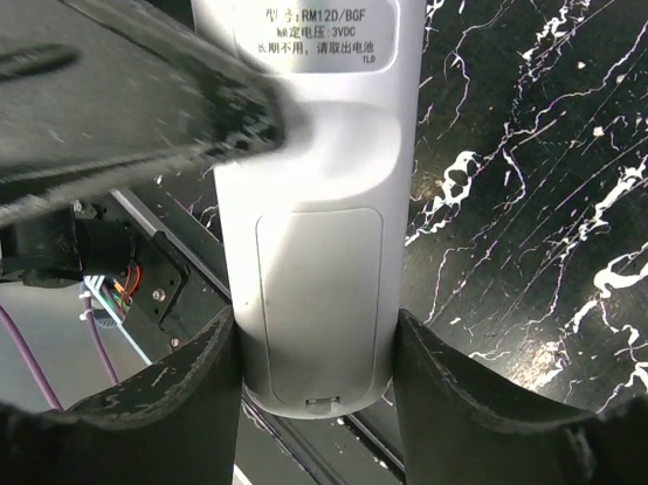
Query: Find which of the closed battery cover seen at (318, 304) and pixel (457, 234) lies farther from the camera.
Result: Pixel (457, 234).
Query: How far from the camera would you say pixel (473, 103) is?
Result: ~0.354 meters.
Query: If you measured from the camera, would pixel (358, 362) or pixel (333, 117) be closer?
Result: Pixel (333, 117).
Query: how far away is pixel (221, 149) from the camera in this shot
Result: ~0.082 meters.
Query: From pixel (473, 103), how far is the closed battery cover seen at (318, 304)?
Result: ~0.295 meters.
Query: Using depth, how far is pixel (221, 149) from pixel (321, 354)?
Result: ~0.061 meters.
